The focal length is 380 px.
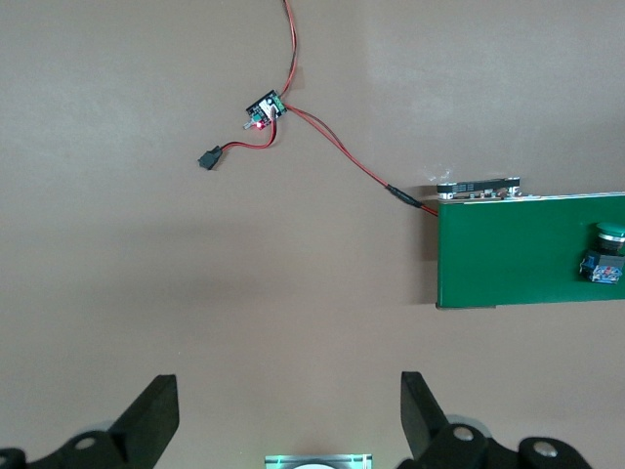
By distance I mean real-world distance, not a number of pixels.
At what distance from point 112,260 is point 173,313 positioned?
0.129 metres

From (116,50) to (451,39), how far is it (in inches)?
18.54

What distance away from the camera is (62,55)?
536mm

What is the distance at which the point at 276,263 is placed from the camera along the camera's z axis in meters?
0.602

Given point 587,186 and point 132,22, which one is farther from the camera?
point 587,186

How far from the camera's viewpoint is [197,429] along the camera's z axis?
679 mm

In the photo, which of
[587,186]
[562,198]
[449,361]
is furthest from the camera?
[449,361]

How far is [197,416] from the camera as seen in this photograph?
0.672 meters

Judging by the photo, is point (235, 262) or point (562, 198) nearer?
point (562, 198)

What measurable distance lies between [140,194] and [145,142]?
81 mm

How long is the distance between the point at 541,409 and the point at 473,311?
229 mm

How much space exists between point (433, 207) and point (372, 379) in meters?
0.308

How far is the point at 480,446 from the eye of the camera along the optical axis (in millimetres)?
99

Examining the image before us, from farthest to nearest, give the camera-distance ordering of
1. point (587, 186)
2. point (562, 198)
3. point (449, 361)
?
point (449, 361) > point (587, 186) > point (562, 198)

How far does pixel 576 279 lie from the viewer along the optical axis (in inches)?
20.37

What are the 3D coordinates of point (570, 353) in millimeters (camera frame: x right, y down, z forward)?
(425, 190, 624)

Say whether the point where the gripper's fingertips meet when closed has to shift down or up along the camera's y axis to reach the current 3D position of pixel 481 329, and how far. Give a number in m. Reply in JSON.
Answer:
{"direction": "down", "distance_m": 0.087}

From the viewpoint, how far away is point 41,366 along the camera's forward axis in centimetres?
65.5

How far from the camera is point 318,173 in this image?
56.8cm

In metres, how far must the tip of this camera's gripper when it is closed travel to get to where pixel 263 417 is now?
0.572

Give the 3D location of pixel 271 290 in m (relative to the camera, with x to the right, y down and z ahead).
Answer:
(-0.070, 0.084, 0.613)

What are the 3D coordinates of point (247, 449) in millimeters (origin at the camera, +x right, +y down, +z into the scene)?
(-124, 385, 686)

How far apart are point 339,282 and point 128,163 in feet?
1.223

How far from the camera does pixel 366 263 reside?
0.598 m

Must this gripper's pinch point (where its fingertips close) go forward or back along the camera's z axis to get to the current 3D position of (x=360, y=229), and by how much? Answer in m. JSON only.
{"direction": "forward", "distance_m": 0.421}

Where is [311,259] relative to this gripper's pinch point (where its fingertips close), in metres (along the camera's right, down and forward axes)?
(0.003, -0.030, 0.435)
